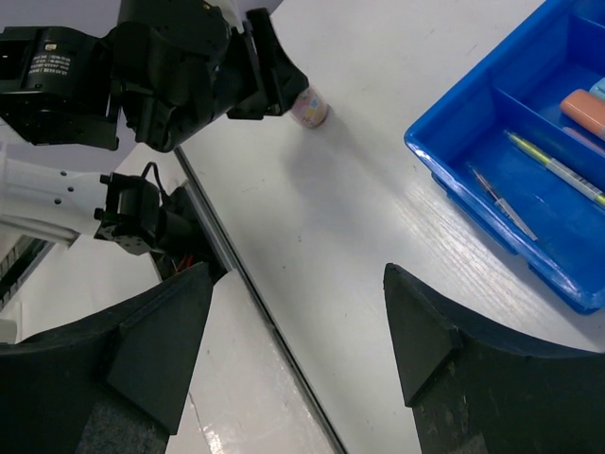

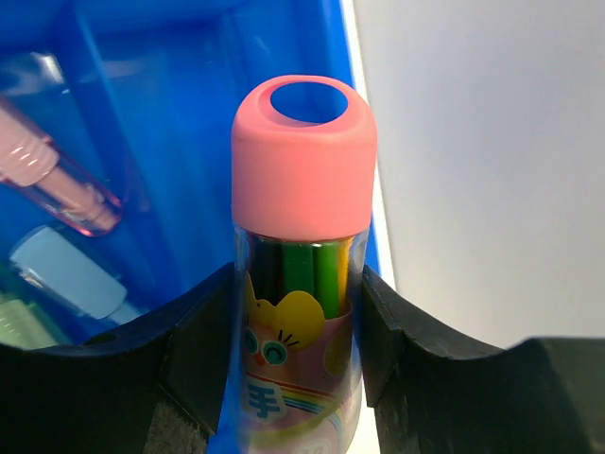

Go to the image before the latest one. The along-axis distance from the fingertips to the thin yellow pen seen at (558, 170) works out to 16.2cm.
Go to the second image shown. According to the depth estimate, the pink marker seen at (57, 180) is 15.7cm from the camera.
